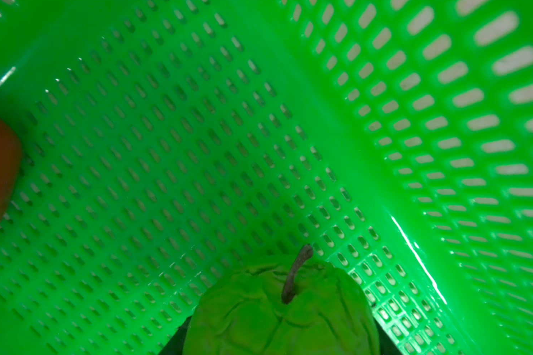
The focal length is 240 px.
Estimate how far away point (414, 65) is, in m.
0.068
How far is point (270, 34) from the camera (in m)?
0.106
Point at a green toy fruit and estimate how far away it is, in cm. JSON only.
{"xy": [279, 347], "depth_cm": 6.1}
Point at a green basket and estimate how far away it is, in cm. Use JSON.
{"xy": [412, 100], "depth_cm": 7.6}
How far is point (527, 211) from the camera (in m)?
0.068
